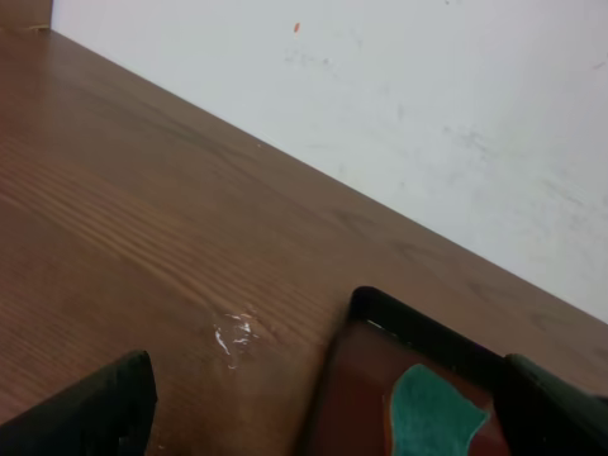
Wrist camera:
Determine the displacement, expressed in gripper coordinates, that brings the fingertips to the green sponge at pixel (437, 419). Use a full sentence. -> The fingertips will meet the green sponge at pixel (437, 419) after a gripper-frame move of 79 mm right, 175 mm down and 128 mm forward.
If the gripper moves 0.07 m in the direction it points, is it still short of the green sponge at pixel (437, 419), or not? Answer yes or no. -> Yes.
